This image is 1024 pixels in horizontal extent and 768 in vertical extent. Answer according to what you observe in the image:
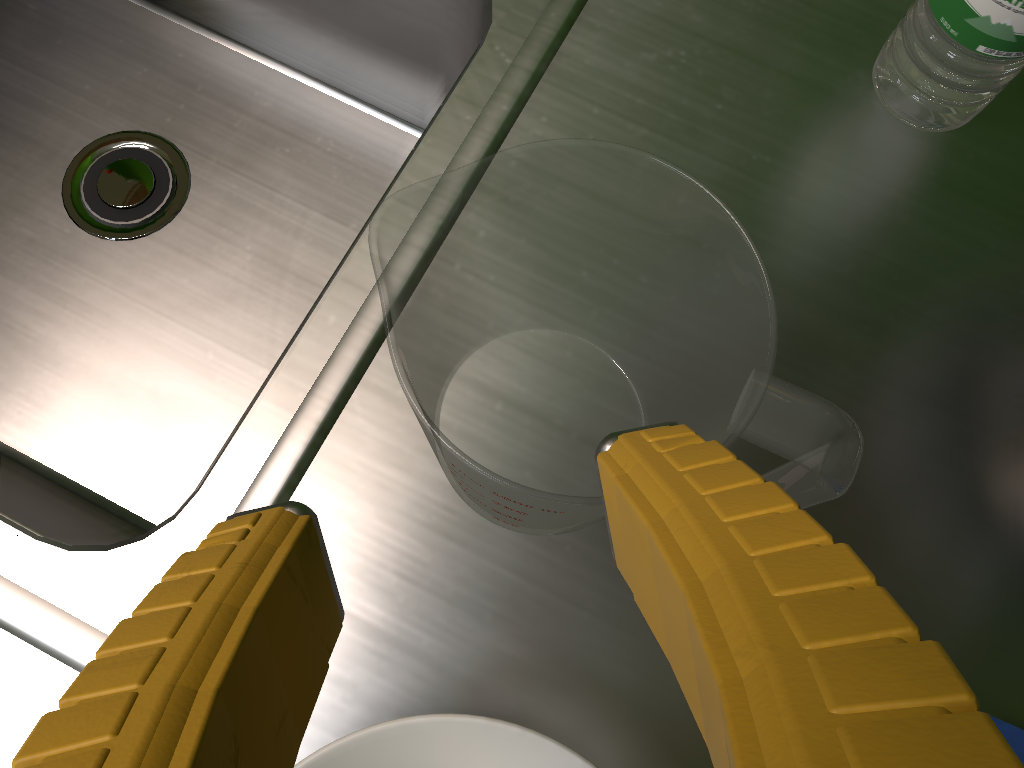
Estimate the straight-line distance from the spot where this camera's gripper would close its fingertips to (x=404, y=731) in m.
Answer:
0.145

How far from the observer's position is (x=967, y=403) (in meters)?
0.405

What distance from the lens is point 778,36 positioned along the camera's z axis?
0.466 m

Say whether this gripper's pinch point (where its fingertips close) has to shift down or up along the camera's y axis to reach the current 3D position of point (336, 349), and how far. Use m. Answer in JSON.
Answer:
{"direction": "up", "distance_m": 0.047}

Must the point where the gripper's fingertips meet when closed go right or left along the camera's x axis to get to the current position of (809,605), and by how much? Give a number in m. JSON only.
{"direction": "right", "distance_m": 0.042}

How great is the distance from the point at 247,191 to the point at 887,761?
60.9 centimetres

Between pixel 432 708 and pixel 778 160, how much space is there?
0.324 meters

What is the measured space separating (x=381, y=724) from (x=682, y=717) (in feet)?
0.470

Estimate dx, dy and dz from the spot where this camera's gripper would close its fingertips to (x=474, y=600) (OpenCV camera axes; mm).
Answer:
(-8, 64, 199)

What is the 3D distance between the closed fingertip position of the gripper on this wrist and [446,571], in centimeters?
21.0

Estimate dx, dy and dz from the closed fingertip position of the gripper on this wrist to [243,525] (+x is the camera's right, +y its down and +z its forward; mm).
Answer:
(-41, -5, -11)

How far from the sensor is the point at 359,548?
0.368 metres

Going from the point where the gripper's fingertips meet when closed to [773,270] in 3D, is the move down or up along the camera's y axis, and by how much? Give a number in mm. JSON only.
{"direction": "up", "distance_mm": 89}

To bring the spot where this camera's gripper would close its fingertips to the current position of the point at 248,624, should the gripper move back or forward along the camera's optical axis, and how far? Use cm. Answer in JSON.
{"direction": "back", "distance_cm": 4.3}

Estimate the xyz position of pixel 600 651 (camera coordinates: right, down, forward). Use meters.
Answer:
(0.039, 0.117, 0.361)

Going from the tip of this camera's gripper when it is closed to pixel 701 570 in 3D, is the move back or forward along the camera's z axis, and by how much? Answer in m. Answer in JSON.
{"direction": "back", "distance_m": 0.056}

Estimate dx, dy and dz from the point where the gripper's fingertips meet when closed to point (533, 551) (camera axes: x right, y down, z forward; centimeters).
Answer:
(1.9, 4.4, 20.7)

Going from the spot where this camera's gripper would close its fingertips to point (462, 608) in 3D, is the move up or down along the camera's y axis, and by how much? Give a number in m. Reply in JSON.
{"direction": "down", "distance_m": 0.068}

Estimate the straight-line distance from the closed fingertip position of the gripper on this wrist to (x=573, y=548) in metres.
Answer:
0.216

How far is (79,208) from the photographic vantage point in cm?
59.5
